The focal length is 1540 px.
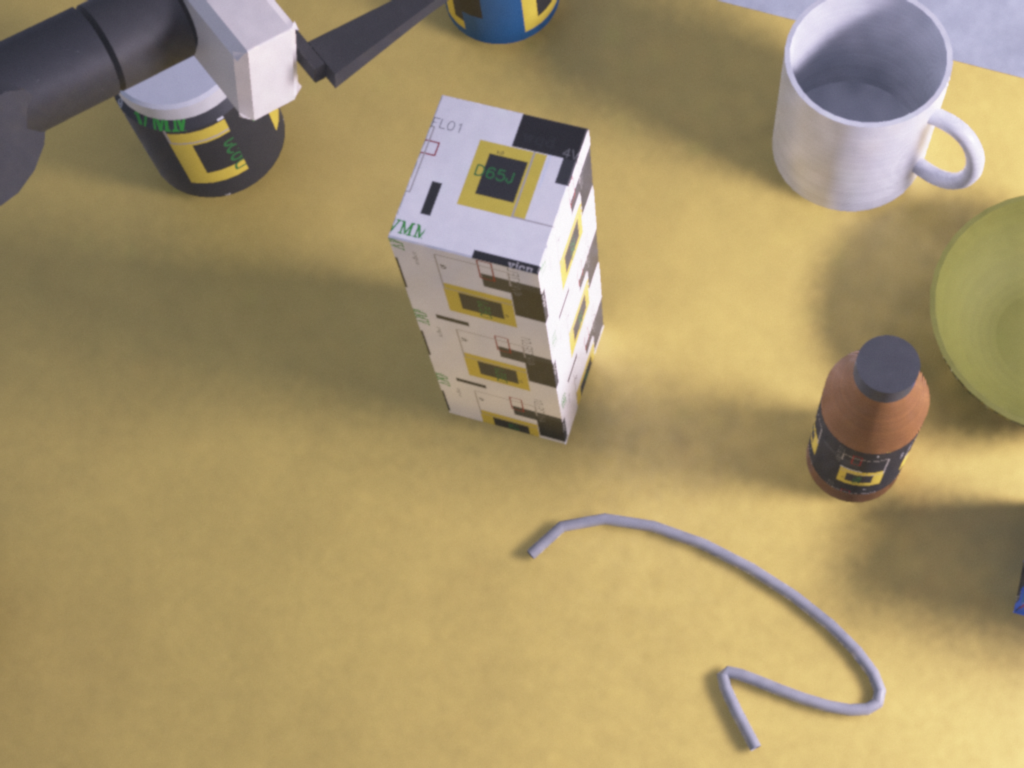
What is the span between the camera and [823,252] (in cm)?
91.1

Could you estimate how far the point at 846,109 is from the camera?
94.1cm

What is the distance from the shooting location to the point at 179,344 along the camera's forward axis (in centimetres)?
92.5

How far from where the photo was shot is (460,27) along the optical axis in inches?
38.55

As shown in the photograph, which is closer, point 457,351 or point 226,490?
point 457,351

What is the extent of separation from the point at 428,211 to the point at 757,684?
0.317 m

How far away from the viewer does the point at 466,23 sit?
96.8cm

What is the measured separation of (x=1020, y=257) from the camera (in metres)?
0.886

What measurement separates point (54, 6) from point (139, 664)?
45.3cm

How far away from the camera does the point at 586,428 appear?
0.883 meters

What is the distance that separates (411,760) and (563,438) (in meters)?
0.196

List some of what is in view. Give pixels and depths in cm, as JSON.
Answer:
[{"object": "bottle", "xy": [867, 420], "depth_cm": 75.5}]

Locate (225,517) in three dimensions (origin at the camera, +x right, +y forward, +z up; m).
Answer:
(-0.164, 0.882, -0.077)

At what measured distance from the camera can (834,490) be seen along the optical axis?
845mm

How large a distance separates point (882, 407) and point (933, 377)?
0.472ft

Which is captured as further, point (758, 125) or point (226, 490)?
point (758, 125)

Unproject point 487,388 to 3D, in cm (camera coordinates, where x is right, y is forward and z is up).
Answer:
(-1.3, 83.3, -0.2)

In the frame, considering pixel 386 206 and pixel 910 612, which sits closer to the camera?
pixel 910 612
